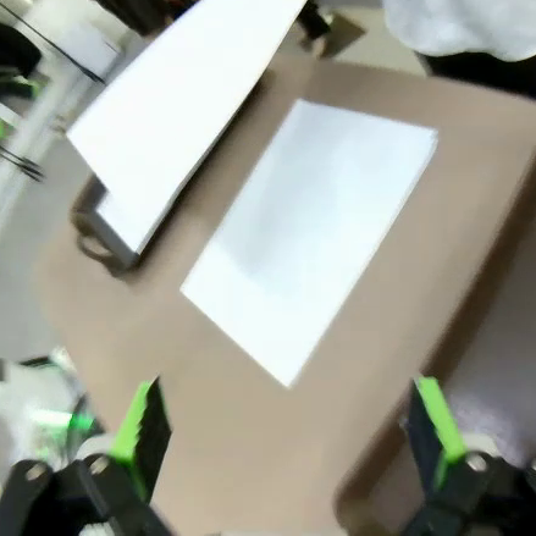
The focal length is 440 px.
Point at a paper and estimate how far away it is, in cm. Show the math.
Position in the image: (313, 213)
Opposite edges: (234, 339), (372, 116)
Size in pixels = sqrt((372 - 234)^2 + (339 - 116)^2) = 262 px
Actual size: about 30.2 cm
Depth = focal length * actual size / size in pixels = 440 * 30.2 / 262 = 50.7 cm
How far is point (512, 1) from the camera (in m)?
0.461
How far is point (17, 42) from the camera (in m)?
2.867
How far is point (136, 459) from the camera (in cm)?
9.9
